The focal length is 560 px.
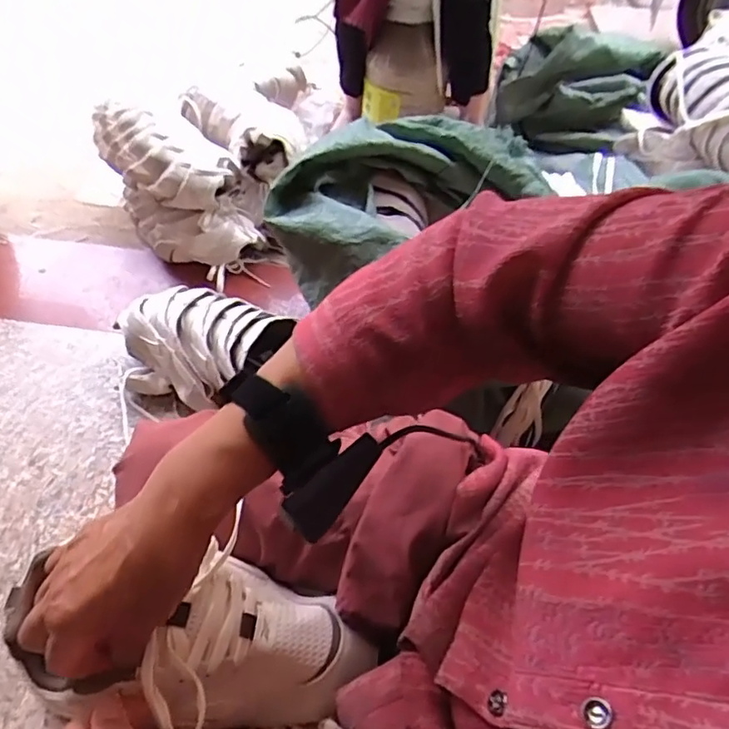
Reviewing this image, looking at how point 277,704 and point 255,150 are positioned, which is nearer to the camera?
point 277,704

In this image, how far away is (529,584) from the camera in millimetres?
273

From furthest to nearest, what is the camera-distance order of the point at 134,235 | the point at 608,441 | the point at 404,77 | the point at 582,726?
1. the point at 404,77
2. the point at 134,235
3. the point at 608,441
4. the point at 582,726

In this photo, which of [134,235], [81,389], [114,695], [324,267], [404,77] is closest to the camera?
[114,695]

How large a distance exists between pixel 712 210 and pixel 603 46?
161.4 centimetres

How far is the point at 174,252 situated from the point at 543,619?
1035 mm

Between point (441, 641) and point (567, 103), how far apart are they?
1550 millimetres

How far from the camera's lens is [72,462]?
90.2 centimetres

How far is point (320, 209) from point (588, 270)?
0.475 m

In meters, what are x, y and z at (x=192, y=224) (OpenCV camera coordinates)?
(-0.334, -0.273, 1.080)

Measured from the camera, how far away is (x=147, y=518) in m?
0.288

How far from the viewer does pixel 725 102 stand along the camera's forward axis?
112.2cm

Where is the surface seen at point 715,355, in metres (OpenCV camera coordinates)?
(0.137, -0.003, 0.217)

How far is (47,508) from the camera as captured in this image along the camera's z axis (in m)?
0.860

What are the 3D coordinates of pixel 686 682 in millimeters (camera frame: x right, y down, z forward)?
(126, 124, 217)

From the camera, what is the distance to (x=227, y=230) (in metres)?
1.089

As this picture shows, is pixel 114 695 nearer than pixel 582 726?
No

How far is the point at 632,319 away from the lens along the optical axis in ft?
0.824

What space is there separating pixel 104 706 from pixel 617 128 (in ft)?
5.313

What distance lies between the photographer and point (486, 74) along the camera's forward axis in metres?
1.613

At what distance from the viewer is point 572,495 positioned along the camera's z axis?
277mm

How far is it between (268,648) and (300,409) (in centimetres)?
17.8

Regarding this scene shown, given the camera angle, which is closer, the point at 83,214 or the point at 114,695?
the point at 114,695
